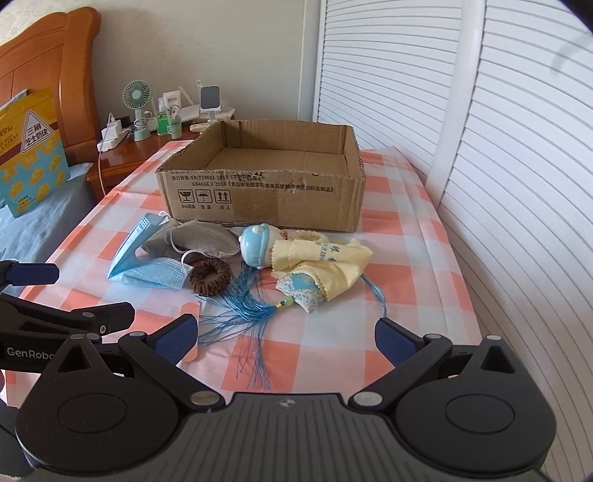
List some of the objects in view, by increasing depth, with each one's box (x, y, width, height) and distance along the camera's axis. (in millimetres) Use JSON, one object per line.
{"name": "blue tassel", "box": [198, 262, 94, 128], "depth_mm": 249}
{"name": "yellow fabric pouch", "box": [272, 238, 101, 62], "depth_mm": 255}
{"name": "blue face mask", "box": [107, 213, 85, 76], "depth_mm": 255}
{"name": "blue round toy", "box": [239, 223, 47, 47], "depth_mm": 270}
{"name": "brown hair tie", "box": [189, 258, 43, 39], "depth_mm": 275}
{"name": "gray face mask", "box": [142, 219, 98, 41], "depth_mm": 288}
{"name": "cardboard box", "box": [156, 121, 210, 111], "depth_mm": 290}
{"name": "green desk fan", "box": [123, 80, 29, 61], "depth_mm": 697}
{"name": "white power strip", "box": [97, 117, 33, 35], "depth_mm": 719}
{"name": "clear plastic bottle", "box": [156, 98, 13, 37], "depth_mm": 768}

